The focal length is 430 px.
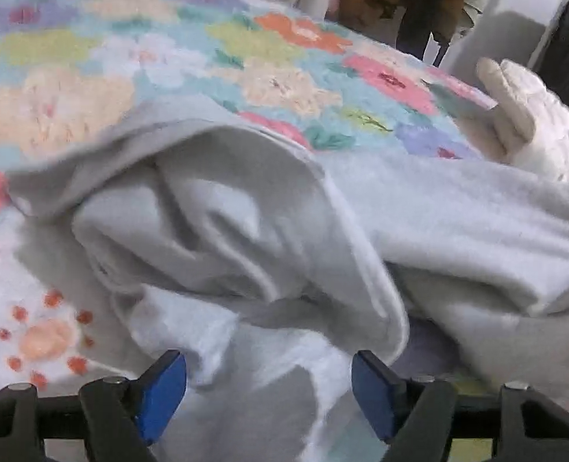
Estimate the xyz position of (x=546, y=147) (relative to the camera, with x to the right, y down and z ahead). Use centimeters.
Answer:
(34.4, -11.6, 49.0)

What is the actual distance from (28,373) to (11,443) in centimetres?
12.1

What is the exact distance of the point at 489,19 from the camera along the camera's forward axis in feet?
4.075

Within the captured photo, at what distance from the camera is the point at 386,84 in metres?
0.599

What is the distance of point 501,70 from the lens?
592 millimetres

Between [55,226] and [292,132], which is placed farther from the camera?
[292,132]

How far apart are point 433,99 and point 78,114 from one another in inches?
21.04

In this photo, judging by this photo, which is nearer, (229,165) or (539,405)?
(539,405)

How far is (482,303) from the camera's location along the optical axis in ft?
0.705

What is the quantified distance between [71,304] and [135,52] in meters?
0.331

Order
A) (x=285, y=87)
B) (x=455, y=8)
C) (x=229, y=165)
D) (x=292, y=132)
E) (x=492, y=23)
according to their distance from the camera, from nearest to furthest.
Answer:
1. (x=229, y=165)
2. (x=292, y=132)
3. (x=285, y=87)
4. (x=455, y=8)
5. (x=492, y=23)

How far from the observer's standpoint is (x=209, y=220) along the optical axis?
0.537ft

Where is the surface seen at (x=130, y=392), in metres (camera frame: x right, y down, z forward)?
(-0.037, 0.038, 0.094)

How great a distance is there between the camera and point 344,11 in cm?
103.5

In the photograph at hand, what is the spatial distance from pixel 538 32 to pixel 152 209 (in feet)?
5.194

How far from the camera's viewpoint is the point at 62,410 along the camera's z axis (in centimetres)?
8.1

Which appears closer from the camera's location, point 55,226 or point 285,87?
point 55,226

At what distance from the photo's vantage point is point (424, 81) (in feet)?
2.307

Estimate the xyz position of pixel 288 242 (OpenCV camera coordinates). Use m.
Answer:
(0.002, 0.004, 0.166)

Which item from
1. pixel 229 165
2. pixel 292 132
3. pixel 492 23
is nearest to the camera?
pixel 229 165

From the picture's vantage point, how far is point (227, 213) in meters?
0.164

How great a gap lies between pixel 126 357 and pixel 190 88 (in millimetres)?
288
